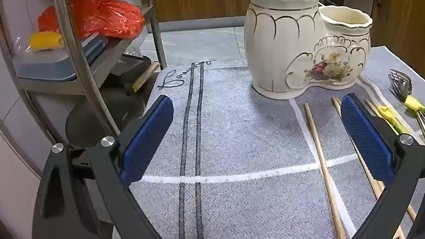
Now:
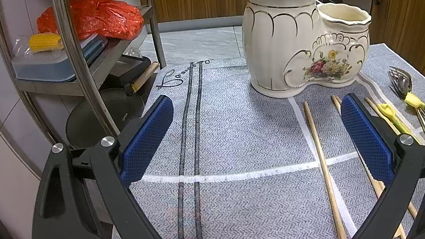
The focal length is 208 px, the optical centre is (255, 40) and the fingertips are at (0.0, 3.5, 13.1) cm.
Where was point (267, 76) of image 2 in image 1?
[269, 77]
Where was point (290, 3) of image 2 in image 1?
[292, 6]
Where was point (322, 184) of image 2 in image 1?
[323, 186]
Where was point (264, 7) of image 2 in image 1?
[266, 10]
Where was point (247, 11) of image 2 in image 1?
[249, 13]
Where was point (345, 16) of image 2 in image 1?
[346, 19]
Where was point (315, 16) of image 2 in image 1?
[317, 18]
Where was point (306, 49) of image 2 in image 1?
[308, 51]
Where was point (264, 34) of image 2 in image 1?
[267, 36]
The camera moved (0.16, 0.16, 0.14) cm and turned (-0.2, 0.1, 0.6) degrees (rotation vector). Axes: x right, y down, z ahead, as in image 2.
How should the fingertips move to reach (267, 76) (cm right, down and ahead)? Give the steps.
Match in image 1: (269, 77)
Lens distortion: small
With the camera's turn undone = (269, 77) rotated by (0.2, -0.1, -0.6) degrees = (269, 76)
Disparity in x = 269 - 267 = 2 px, too small to triangulate
Depth: about 23.6 cm
Right of the camera = (x - centre x) * depth / focal length = (267 - 255) * 23.6 / 208 = 1.4 cm
Down from the camera = (y - centre y) * depth / focal length = (76 - 40) * 23.6 / 208 = 4.1 cm
Offset = (right, down, depth) - fingertips = (1.4, 4.1, 23.6) - (0.0, 3.5, 13.1) = (1.4, 0.6, 10.5) cm
Is that point where the fingertips would close? no
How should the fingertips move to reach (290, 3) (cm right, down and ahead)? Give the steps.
Match in image 1: (292, 6)
Lens distortion: small
With the camera's turn undone = (292, 6) rotated by (0.2, -0.1, -0.6) degrees = (291, 5)
Disparity in y = 5 - 3 = 2 px, too small to triangulate
Depth: about 19.9 cm
Right of the camera = (x - centre x) * depth / focal length = (290 - 255) * 19.9 / 208 = 3.3 cm
Down from the camera = (y - centre y) * depth / focal length = (3 - 40) * 19.9 / 208 = -3.5 cm
Offset = (right, down, depth) - fingertips = (3.3, -3.5, 19.9) - (0.0, 3.5, 13.1) = (3.3, -7.0, 6.8) cm
Is that point where the fingertips would close? no
